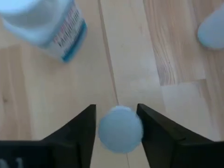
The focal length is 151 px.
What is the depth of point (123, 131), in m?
0.088
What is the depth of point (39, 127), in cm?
15.6
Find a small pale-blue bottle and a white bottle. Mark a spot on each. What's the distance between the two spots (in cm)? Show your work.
Small pale-blue bottle: at (120, 129), depth ≈ 8.8 cm
White bottle: at (42, 23), depth ≈ 9.4 cm
Gap in the image plane ≈ 8.1 cm
Depth gap = 9.4 − 8.8 = 0.6 cm
Distance = √(gap in the image plane² + depth gap²) = √(8.1² + 0.6²) = 8.1 cm
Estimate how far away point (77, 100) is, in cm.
15.5
